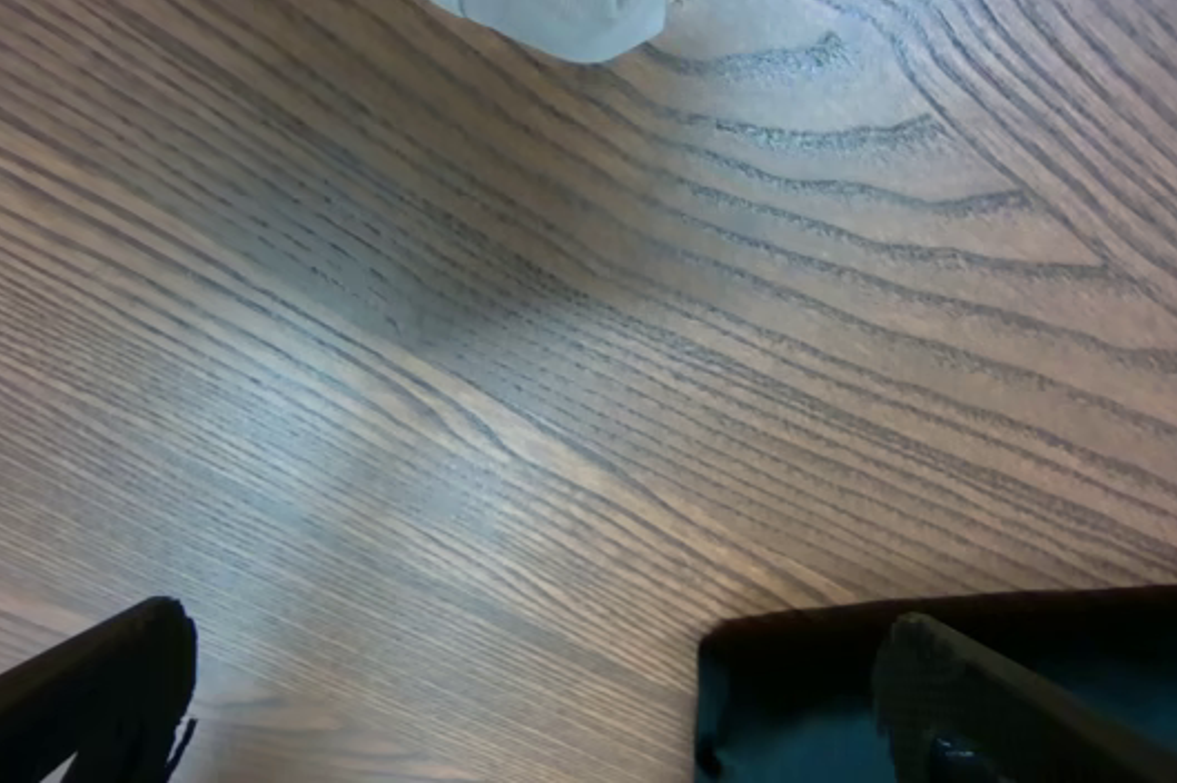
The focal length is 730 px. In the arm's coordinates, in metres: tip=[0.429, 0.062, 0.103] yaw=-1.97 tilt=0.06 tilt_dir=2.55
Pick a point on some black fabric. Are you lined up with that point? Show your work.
Black fabric: pixel (1144, 648)
Spot straight below the gripper: (545, 308)
Gap right in the image ≈ 0.199 m
Gap up in the image ≈ -0.114 m
Image right, in the arm's axes = (cos(yaw), sin(yaw)) = (cos(-1.97), sin(-1.97)) = (-0.389, -0.921)
Image up, in the arm's axes = (-sin(yaw), cos(yaw)) = (0.921, -0.389)
Move = gap right × image right + gap up × image up = 0.199 × (-0.389, -0.921) + (-0.114) × (0.921, -0.389) = (-0.182, -0.139) m
Target = tip + move = (0.429, 0.062) + (-0.182, -0.139) = (0.247, -0.077) m
Distance to move = √((-0.182)² + (-0.139)²) = 0.229 m
Lined up (within 0.02 m)? 0.229 ≥ 0.02, so no
